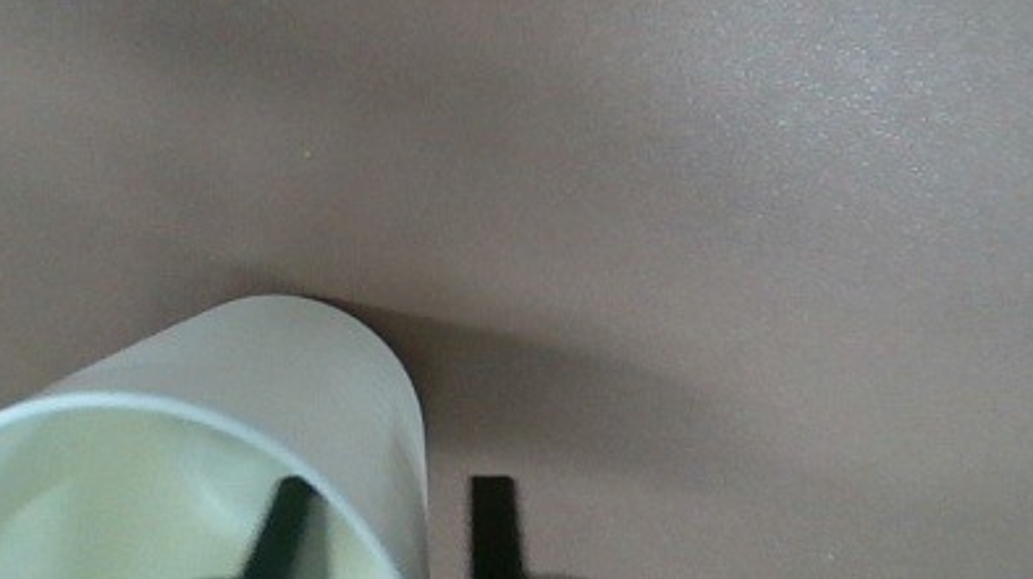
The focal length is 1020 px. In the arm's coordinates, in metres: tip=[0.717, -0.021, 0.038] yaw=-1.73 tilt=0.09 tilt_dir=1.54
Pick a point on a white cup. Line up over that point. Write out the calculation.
White cup: pixel (119, 488)
Where the gripper would land: (393, 533)
Error right in the picture ≈ -0.050 m
Error up in the picture ≈ 0.001 m
Picture right, in the arm's axes = (cos(yaw), sin(yaw)) = (cos(-1.73), sin(-1.73)) = (-0.159, -0.987)
Picture up, in the arm's axes = (-sin(yaw), cos(yaw)) = (0.987, -0.159)
Move = error right × picture right + error up × picture up = -0.050 × (-0.159, -0.987) + 0.001 × (0.987, -0.159) = (0.009, 0.049) m
Target = tip + move = (0.717, -0.021) + (0.009, 0.049) = (0.726, 0.028) m
Distance to move = √(0.009² + 0.049²) = 0.050 m
Lined up before the move (within 0.02 m)? 0.050 ≥ 0.02, so no
